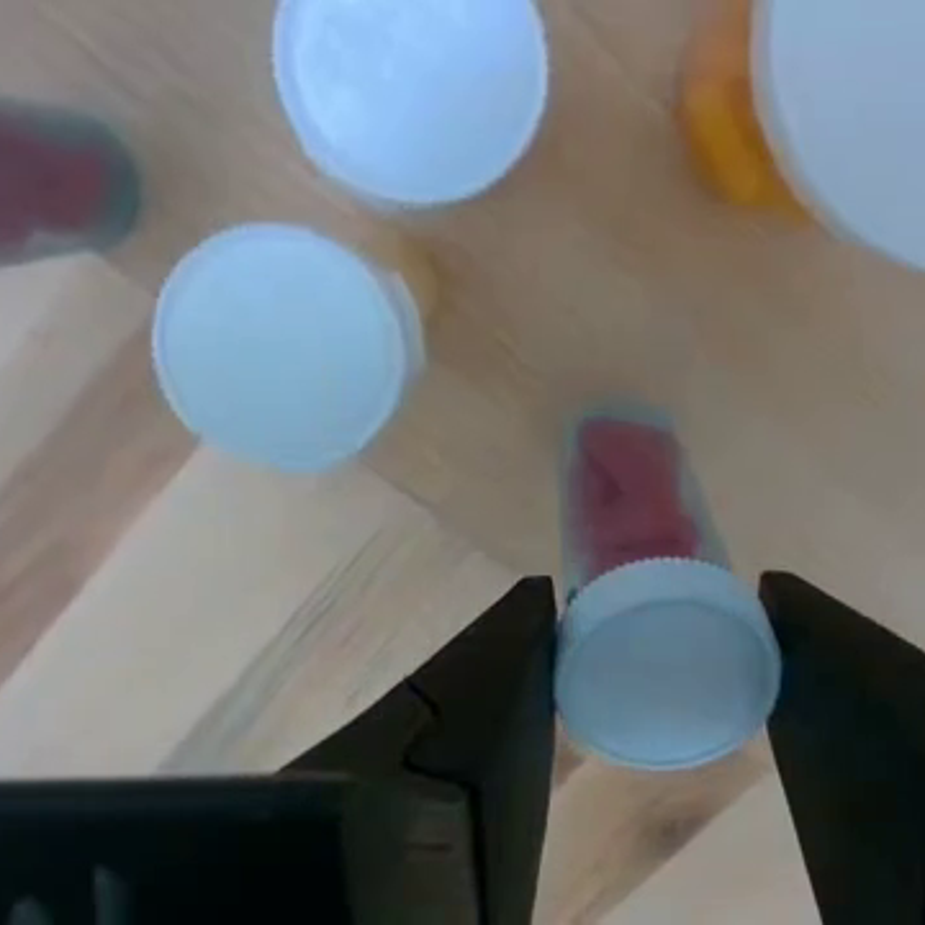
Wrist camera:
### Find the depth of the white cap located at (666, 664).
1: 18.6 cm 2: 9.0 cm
2

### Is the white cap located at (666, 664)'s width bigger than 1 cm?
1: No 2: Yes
2

